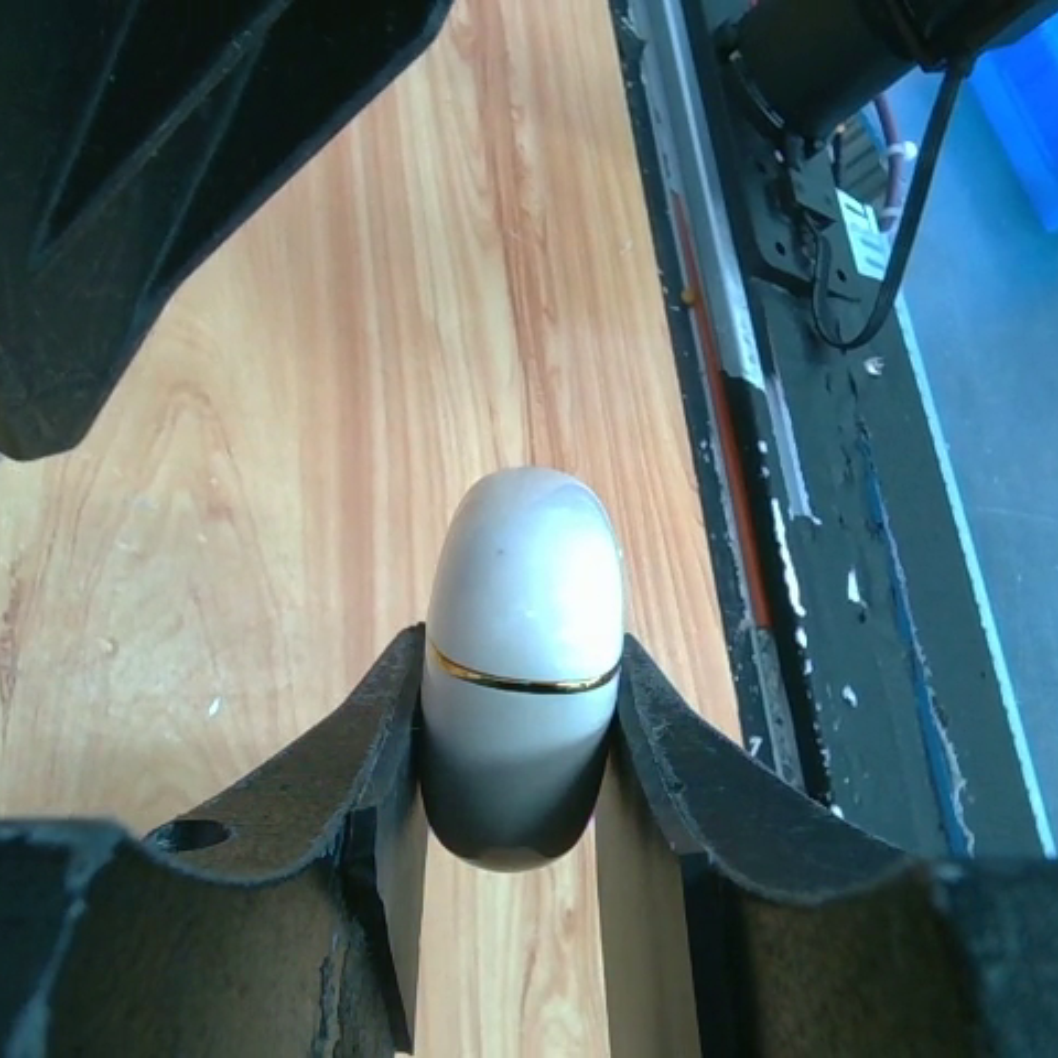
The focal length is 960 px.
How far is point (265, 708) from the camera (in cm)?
20.4
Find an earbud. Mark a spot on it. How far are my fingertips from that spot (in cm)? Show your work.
Where the fingertips would meet: pixel (517, 649), depth ≈ 14.9 cm
Earbud: pixel (525, 622), depth ≈ 9.9 cm
Ahead = object depth - fingertip depth = 9.9 - 14.9 = -5.0 cm
Right of the fingertips ≈ 0.1 cm
Down from the fingertips ≈ -0.9 cm
Distance = √(ahead² + right² + down²) = √((-5.0)² + 0.1² + (-0.9)²) = 5.1 cm
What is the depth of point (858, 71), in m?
0.382
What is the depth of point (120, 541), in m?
0.197
